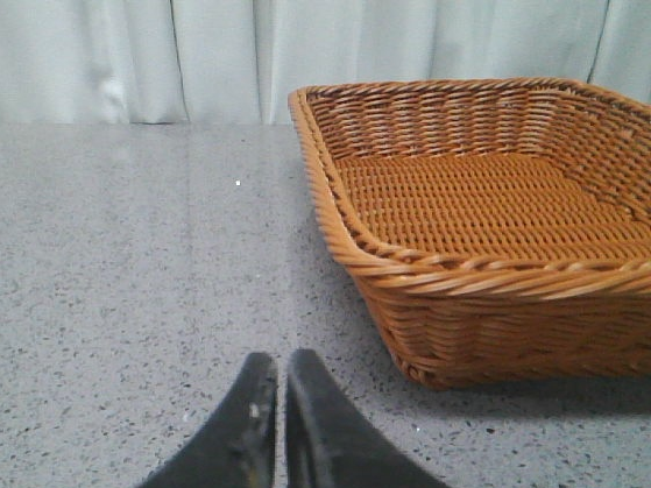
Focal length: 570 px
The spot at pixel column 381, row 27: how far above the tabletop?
approx. 0.10 metres
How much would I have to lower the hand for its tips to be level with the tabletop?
approx. 0.07 metres
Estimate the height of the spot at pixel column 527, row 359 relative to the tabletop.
approx. 0.02 metres
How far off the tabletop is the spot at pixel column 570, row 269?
approx. 0.07 metres
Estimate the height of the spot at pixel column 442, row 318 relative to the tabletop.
approx. 0.04 metres
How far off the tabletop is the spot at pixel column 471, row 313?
approx. 0.05 metres
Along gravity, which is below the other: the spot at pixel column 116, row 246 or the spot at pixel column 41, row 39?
the spot at pixel column 116, row 246
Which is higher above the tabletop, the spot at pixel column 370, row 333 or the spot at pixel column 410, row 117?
the spot at pixel column 410, row 117
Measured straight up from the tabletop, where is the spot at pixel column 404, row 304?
approx. 0.05 metres
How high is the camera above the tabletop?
approx. 0.15 metres
